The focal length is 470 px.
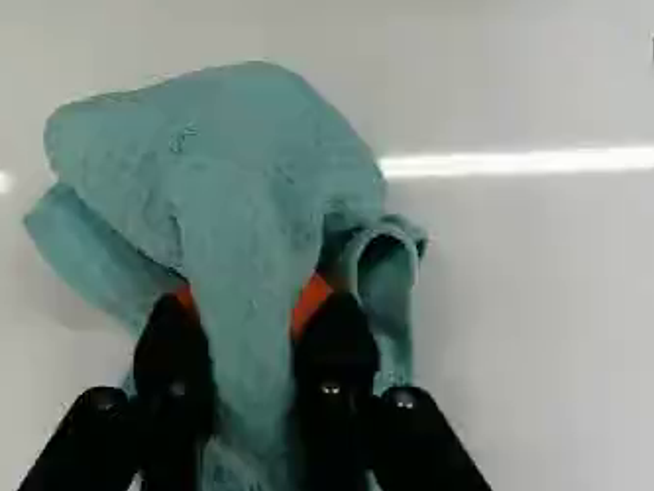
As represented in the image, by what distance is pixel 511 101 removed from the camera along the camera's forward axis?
24.8cm

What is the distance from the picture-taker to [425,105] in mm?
240

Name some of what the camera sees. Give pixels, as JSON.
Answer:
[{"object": "green towel", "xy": [244, 154]}]

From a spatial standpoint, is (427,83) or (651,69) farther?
(651,69)

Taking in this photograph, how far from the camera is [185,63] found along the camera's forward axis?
8.83 inches

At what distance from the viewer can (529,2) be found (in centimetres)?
26.1

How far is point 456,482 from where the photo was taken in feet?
0.371

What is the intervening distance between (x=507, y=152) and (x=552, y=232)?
43 mm

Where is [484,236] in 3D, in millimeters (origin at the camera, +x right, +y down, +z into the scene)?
(71, -5, 232)

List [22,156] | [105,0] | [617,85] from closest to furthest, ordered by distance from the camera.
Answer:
[22,156], [105,0], [617,85]

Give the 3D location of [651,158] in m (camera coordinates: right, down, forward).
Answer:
(0.157, -0.044, 0.254)

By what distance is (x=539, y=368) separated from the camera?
8.85 inches

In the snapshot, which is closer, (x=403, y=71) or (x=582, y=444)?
(x=582, y=444)

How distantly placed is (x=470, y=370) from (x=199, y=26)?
8.24 inches

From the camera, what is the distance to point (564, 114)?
251mm

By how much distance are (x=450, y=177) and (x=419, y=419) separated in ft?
0.450

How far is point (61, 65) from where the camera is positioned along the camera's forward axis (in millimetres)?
213

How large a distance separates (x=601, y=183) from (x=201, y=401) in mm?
219
